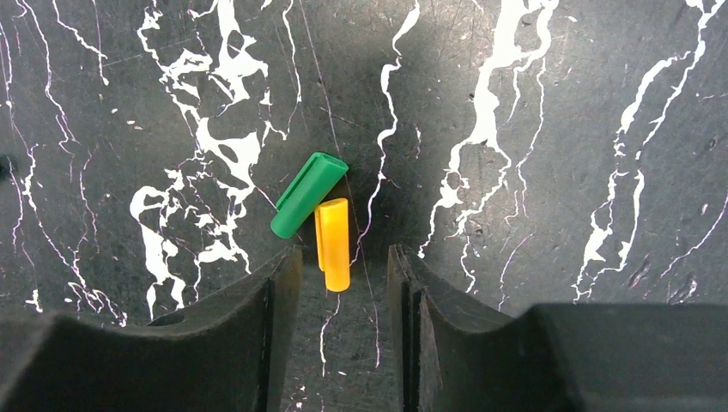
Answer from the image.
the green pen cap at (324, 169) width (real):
1.5 cm
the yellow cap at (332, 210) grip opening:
1.3 cm
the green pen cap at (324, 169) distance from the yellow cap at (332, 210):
1.8 cm
